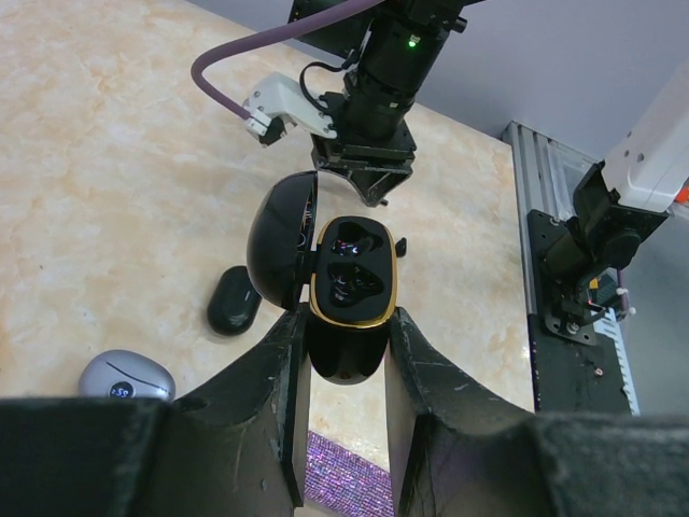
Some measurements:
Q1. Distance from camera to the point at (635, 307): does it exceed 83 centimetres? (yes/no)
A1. No

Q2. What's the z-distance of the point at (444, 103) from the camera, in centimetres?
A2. 78.1 centimetres

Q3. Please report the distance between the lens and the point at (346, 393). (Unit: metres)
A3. 0.396 metres

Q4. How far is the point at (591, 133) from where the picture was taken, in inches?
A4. 30.4 inches

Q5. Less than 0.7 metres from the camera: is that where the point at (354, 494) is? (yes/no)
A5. Yes

